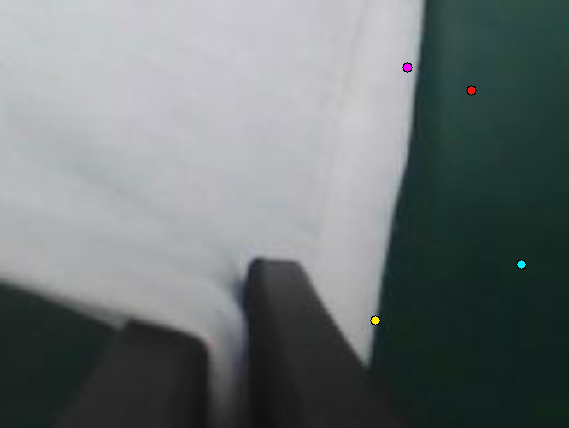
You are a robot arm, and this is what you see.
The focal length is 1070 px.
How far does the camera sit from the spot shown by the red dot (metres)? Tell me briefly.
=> 0.158 m or so.
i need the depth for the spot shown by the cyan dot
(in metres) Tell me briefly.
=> About 0.160 m.
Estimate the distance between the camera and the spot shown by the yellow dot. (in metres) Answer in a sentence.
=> The depth is 0.168 m.
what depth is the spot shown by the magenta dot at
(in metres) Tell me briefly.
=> Roughly 0.160 m from the viewpoint.
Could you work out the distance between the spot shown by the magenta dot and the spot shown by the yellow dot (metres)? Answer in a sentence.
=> It comes to 0.039 m.
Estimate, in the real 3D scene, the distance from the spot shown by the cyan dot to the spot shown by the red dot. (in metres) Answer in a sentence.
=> That's roughly 0.026 m.
